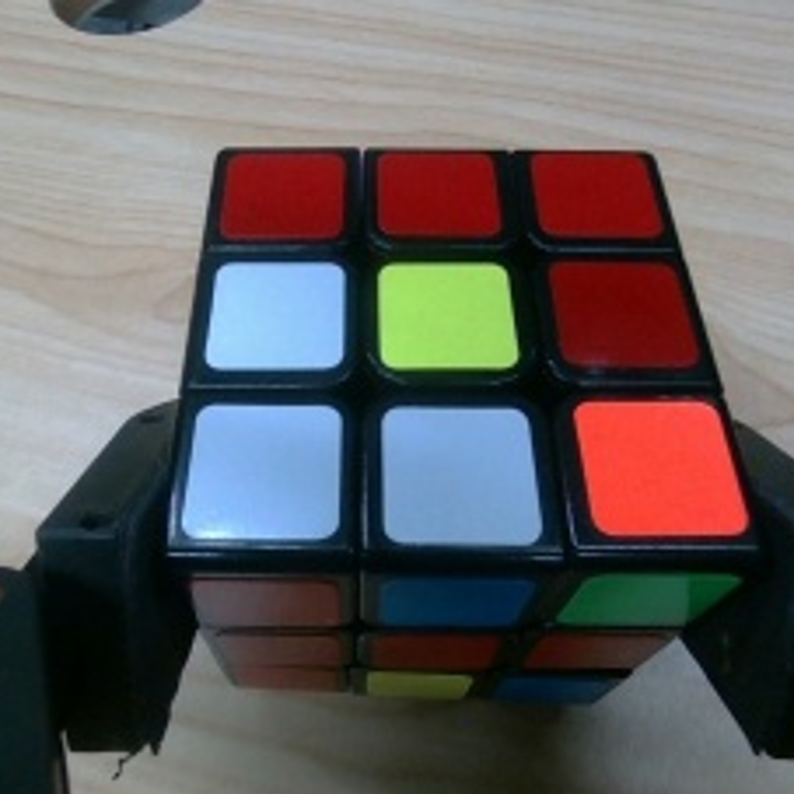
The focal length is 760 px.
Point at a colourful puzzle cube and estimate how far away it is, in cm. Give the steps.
Position in the image: (459, 529)
Opposite edges: (180, 426), (729, 426)
Apparent size = 729 - 180 = 549 px
Physical size ≈ 5.0 cm
Depth = focal length × physical size / apparent size = 760 × 5.0 / 549 = 6.9 cm
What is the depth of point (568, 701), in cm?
11.6
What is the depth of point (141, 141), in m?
0.191
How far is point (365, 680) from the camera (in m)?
0.092
